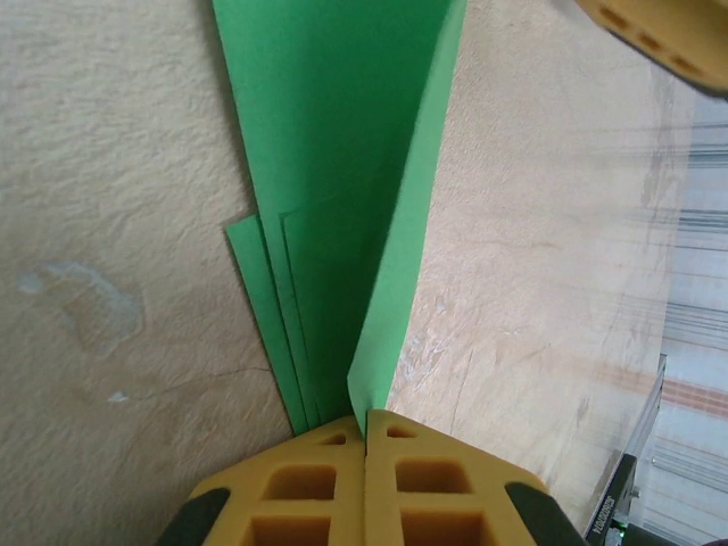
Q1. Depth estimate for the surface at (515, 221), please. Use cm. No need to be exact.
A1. 15 cm

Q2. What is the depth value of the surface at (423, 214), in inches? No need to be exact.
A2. 4 in

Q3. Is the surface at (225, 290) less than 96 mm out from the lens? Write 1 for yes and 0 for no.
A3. 1

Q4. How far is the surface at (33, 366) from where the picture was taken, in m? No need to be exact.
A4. 0.05 m

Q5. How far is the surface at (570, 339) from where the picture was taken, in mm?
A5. 218 mm

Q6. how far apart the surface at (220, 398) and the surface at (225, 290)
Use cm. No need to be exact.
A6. 2 cm

